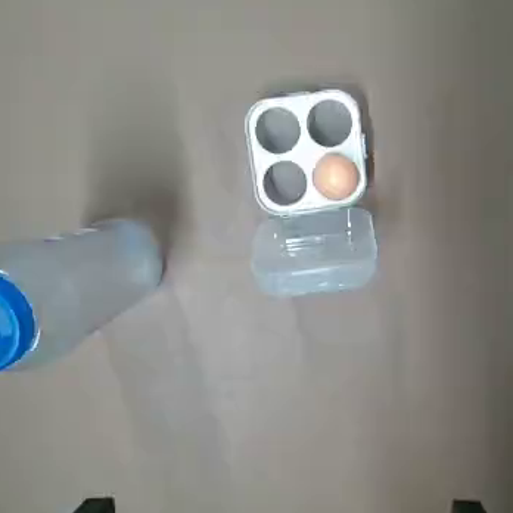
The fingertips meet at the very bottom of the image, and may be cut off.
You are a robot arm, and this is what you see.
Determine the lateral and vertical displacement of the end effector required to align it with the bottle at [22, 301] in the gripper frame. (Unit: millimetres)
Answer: In gripper coordinates, pointing the fingers straight at the bottle at [22, 301] calls for a shift of 174 millimetres left and 40 millimetres up.
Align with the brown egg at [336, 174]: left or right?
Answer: Easy: right.
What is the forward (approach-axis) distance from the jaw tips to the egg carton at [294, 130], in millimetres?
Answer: 388 millimetres more.
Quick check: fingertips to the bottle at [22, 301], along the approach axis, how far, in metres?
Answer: Something like 0.193 metres.
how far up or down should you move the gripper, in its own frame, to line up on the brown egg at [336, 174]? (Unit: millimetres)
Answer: The gripper's vertical error to the brown egg at [336, 174], expressed in its own frame, is 135 millimetres up.
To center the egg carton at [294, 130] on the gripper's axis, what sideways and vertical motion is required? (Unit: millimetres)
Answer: Move the gripper 20 millimetres left and 178 millimetres up.
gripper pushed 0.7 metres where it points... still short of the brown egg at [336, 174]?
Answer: Nope.
